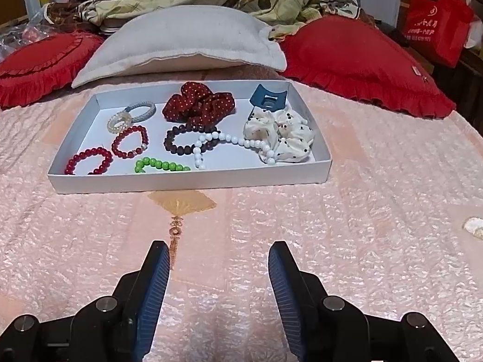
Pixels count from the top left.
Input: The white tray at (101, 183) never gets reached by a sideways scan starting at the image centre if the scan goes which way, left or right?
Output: right
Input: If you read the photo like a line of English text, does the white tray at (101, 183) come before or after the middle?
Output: before
